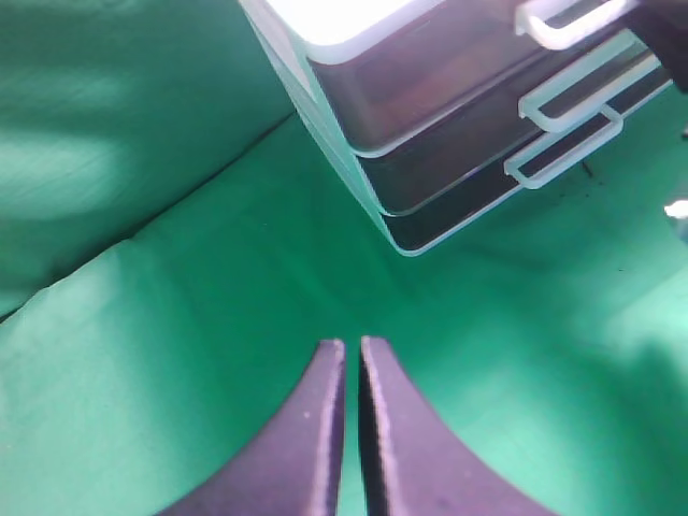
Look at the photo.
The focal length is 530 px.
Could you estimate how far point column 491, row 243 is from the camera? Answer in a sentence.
The camera sees point column 491, row 243 at a depth of 19.9 in.
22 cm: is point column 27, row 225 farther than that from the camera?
yes
